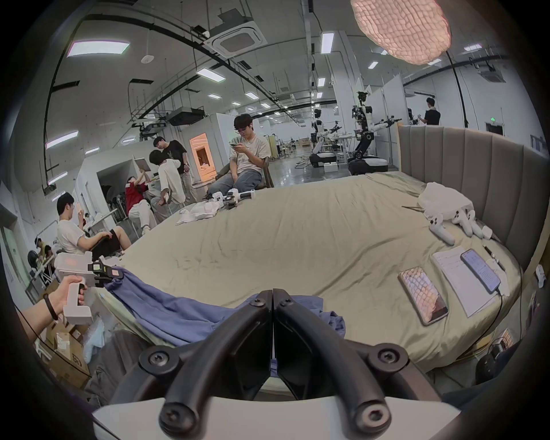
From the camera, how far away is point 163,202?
1958 millimetres

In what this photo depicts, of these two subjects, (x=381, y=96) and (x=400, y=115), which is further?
(x=381, y=96)

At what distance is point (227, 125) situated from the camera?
666.1 cm

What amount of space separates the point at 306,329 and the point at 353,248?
434 millimetres

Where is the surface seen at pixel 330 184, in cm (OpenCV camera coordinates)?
(36.2, -23.5, 101.5)

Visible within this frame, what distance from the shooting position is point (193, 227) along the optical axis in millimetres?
877

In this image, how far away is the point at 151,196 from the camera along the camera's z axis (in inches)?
81.99

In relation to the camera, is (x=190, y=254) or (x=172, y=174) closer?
(x=190, y=254)

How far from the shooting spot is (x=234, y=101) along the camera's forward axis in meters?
6.341

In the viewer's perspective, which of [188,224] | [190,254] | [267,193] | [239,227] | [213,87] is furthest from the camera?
[213,87]

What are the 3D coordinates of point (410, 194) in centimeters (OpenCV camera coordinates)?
(67.8, -13.2, 62.4)

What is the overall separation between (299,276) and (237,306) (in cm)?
16.9

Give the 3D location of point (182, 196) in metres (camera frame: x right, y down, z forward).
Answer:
(-1.460, -0.373, 2.280)

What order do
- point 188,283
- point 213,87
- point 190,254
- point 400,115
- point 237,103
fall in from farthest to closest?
1. point 237,103
2. point 213,87
3. point 400,115
4. point 190,254
5. point 188,283

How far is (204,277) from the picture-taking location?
0.464m

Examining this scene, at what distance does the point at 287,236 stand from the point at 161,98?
671.3cm

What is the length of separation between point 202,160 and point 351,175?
22.998 ft

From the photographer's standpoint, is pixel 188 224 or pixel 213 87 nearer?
pixel 188 224

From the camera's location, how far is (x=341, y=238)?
49.1cm

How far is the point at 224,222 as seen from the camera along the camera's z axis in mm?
822

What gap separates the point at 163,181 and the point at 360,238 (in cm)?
245.9

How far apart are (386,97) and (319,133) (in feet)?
6.229

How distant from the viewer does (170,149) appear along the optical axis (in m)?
2.336
